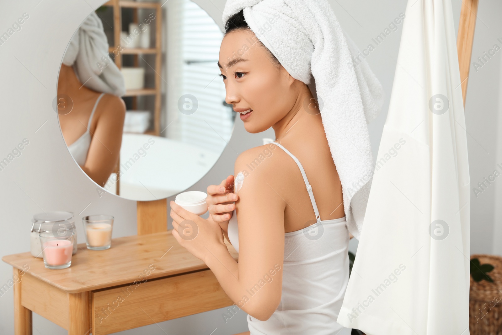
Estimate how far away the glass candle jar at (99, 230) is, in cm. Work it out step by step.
Opposite edges: (98, 214), (98, 250)
True size ~ 11.1 cm
Apparent size = 250 - 214 = 36 px
Focal length ~ 430 px
Distance = focal length * true size / apparent size = 430 * 11.1 / 36 = 132.6 cm
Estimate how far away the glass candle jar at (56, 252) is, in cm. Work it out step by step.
Opposite edges: (62, 230), (62, 268)
True size ~ 10.3 cm
Apparent size = 268 - 230 = 38 px
Distance = focal length * true size / apparent size = 430 * 10.3 / 38 = 116.6 cm
